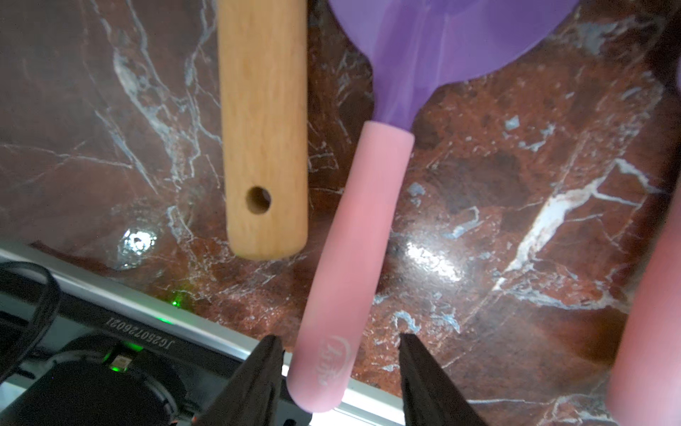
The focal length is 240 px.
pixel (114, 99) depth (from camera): 3 in
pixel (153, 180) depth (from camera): 4 in
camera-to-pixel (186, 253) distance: 4 in
